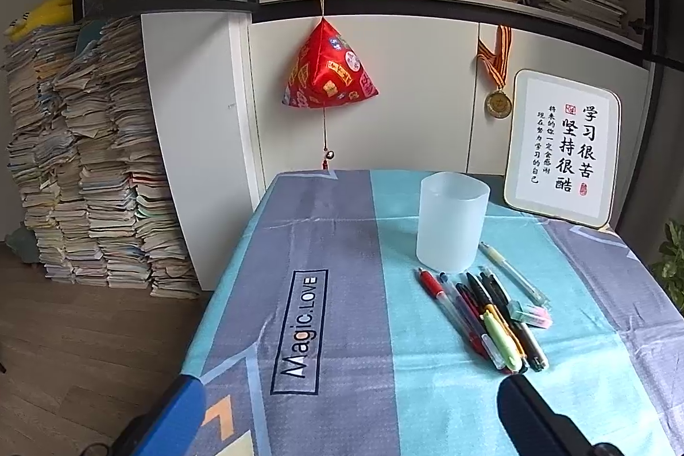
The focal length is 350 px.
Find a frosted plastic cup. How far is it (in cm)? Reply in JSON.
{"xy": [452, 201], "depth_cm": 33.9}
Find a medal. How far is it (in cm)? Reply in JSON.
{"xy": [497, 61], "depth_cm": 65.2}
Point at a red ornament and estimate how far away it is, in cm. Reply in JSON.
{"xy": [327, 74], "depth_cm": 57.9}
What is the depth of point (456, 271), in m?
0.40
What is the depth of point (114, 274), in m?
1.16
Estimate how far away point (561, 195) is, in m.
0.49
